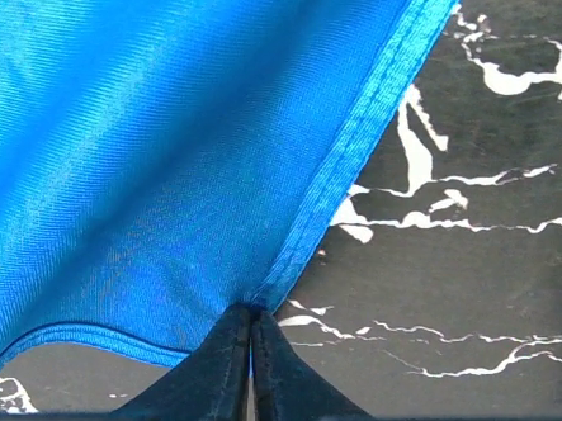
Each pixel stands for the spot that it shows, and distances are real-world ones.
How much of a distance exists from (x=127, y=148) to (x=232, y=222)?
0.097 ft

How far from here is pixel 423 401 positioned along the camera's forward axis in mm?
162

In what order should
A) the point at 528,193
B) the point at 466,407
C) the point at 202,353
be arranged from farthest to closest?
the point at 466,407
the point at 528,193
the point at 202,353

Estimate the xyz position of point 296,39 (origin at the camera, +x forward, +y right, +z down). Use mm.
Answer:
(110, 3, -33)

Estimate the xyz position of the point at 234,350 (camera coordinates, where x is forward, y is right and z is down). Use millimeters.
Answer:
(107, -9, 28)

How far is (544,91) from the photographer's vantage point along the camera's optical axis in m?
0.113

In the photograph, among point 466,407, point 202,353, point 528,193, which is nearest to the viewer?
point 202,353

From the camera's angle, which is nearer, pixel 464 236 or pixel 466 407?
pixel 464 236

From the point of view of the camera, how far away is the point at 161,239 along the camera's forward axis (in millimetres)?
133

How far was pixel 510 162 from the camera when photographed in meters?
0.122

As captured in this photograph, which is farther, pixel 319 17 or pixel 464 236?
pixel 464 236

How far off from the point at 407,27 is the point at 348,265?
0.057 m

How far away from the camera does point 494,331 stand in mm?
146

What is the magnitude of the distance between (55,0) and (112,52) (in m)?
0.014

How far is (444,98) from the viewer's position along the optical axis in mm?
115

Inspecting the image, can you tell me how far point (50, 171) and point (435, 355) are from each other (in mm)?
111

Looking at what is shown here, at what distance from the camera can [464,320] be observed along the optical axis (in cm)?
14.5

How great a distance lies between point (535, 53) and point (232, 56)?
0.059m

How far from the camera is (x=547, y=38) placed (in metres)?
0.108

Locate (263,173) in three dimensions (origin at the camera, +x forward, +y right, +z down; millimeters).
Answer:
(125, -4, -8)

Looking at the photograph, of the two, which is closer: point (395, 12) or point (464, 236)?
point (395, 12)

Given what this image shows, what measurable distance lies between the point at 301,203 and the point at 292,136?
0.64 inches

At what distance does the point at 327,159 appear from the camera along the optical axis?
122 mm
